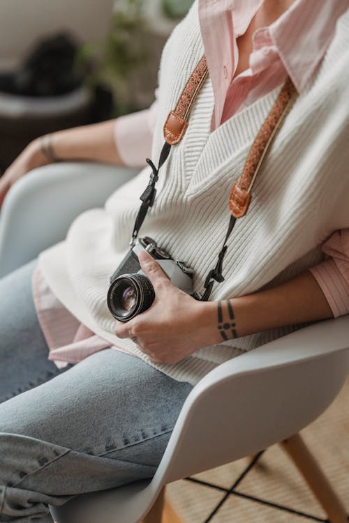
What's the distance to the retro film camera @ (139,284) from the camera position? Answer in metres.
1.232 m

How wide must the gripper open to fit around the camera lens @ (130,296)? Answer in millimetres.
60 mm

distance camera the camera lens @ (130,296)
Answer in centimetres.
127.0 cm

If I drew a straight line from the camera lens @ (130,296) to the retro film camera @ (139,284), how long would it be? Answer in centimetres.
4.2 cm

